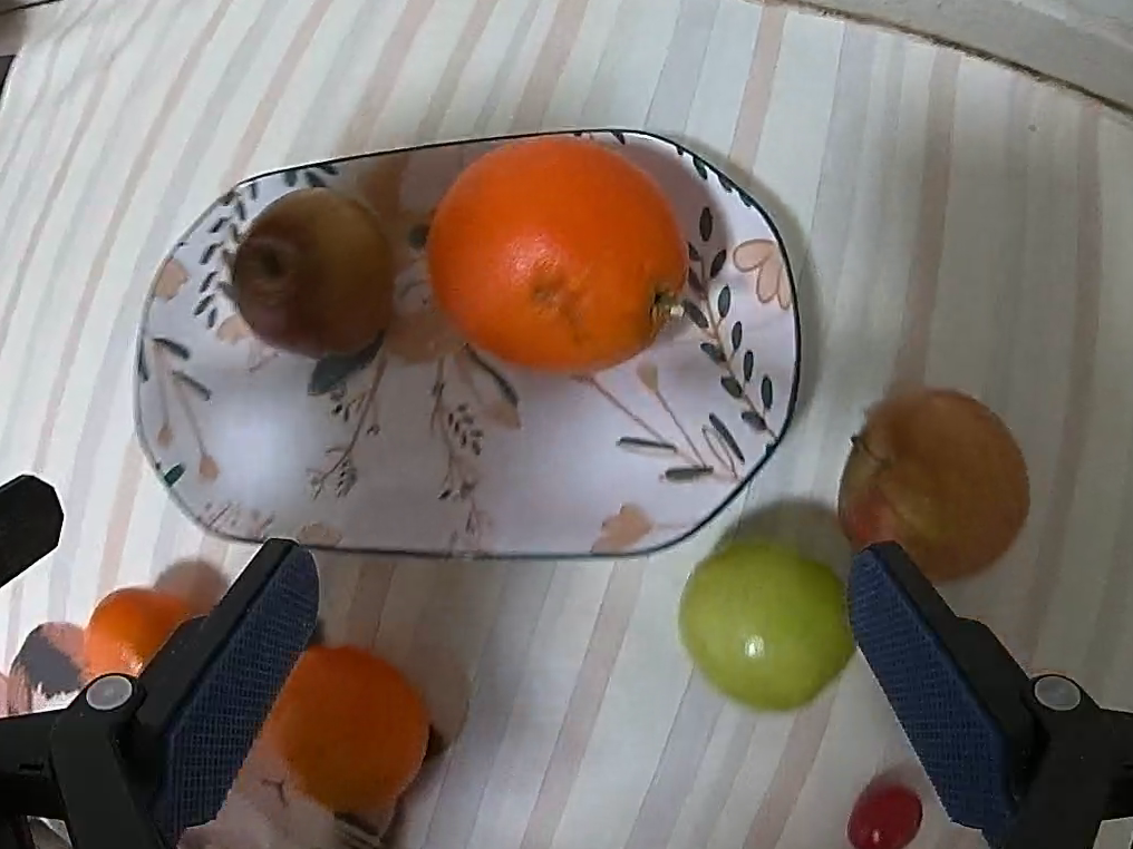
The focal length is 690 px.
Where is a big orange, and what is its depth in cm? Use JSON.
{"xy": [557, 245], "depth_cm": 19.3}
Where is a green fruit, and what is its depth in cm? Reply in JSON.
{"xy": [761, 617], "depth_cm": 19.5}
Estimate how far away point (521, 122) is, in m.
0.293
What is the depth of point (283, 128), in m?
0.313
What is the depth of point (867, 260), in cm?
25.8
